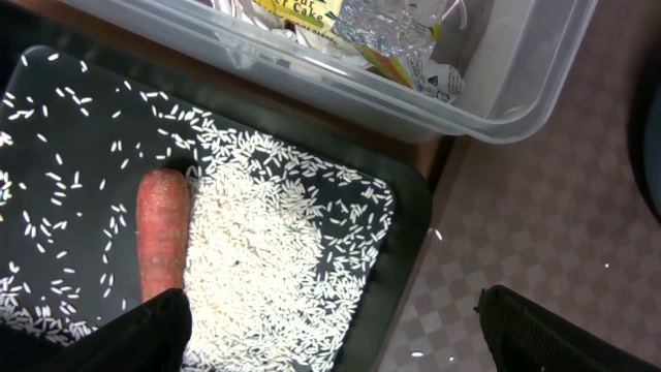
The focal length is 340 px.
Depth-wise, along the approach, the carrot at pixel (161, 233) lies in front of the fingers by 0.080 metres.
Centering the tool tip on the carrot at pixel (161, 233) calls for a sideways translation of 0.092 metres left.
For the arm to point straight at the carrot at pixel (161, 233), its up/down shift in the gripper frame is 0.030 metres down.
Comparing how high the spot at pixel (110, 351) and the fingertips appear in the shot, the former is lower.
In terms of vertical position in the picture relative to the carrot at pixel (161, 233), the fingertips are further down.
